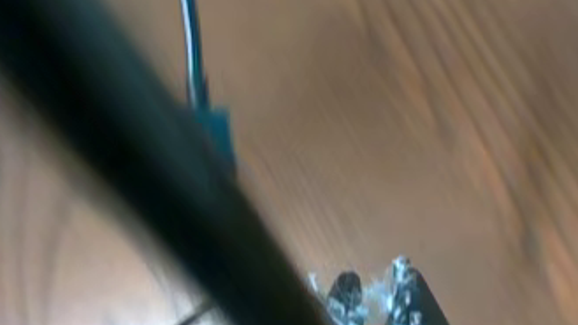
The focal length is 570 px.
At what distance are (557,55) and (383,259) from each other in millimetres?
163

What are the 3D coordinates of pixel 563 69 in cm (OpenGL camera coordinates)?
(16.5, 5.6, -32.3)

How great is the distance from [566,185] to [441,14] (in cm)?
13.9

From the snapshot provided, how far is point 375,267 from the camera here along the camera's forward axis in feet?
1.019

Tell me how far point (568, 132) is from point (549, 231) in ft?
0.196

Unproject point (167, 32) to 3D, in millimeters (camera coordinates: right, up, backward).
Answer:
(-86, 95, -424)

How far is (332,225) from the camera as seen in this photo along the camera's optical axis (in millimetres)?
327

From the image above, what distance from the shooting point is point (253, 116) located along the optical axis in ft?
1.223

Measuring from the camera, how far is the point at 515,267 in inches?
11.33

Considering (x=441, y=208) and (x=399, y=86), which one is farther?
(x=399, y=86)

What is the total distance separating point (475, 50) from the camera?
1.131 ft

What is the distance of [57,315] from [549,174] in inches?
11.56

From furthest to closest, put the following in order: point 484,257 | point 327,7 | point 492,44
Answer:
point 327,7 → point 492,44 → point 484,257

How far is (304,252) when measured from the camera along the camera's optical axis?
0.326 metres

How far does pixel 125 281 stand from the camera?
352mm

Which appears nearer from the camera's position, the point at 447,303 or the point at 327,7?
the point at 447,303

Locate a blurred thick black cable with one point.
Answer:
(74, 78)

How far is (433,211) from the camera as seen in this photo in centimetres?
31.3
